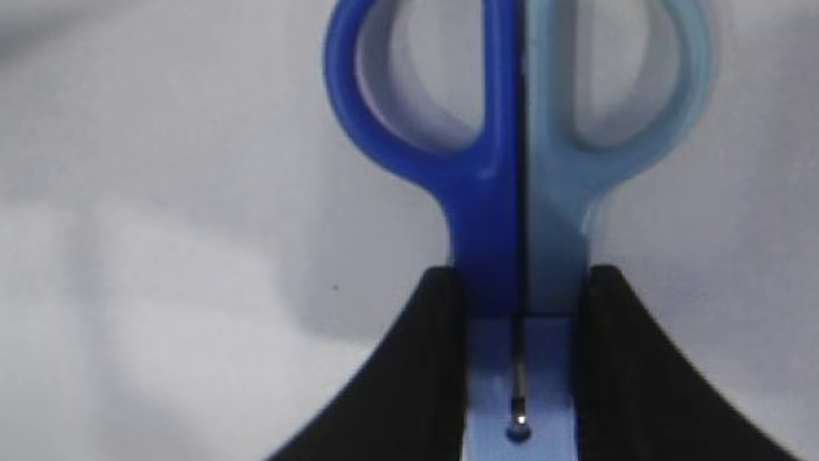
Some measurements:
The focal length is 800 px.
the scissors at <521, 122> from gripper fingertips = 2.7 cm
